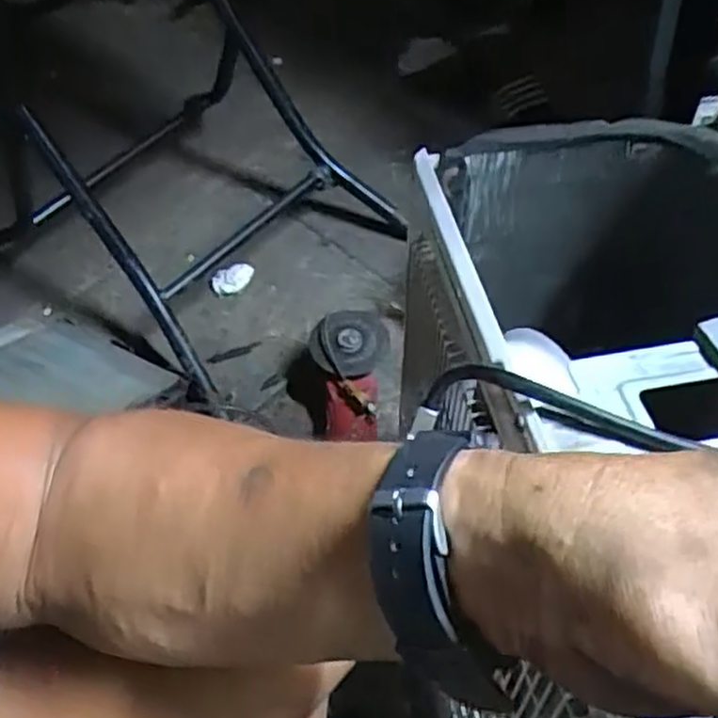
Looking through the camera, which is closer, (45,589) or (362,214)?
(45,589)

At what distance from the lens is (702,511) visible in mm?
172

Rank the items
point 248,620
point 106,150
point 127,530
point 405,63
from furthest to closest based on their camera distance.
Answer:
point 405,63
point 106,150
point 127,530
point 248,620

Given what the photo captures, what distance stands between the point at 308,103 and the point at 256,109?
0.155 metres

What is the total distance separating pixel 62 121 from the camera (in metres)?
1.114

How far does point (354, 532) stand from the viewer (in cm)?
22.8

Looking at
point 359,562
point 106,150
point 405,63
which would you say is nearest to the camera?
point 359,562

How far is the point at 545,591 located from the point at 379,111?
3.518 feet

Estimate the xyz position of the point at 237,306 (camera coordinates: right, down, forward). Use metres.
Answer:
(-0.182, -0.080, 1.120)

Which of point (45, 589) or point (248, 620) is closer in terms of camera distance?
point (248, 620)

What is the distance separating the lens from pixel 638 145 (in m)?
0.520

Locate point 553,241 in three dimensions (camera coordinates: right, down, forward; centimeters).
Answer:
(15.5, -9.4, 59.7)

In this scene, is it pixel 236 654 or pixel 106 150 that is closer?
pixel 236 654

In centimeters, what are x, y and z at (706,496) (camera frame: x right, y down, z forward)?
(7.9, 3.1, 17.4)

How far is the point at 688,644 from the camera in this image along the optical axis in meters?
0.159

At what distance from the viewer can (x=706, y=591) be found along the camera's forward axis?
161 mm

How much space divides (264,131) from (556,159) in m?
0.868

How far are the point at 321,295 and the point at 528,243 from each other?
1.736 feet

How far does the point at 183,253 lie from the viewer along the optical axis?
1157 mm

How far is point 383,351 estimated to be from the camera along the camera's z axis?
3.146ft

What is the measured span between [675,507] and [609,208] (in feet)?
1.394

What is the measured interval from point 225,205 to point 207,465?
1.054 m

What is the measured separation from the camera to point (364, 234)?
1.156 m
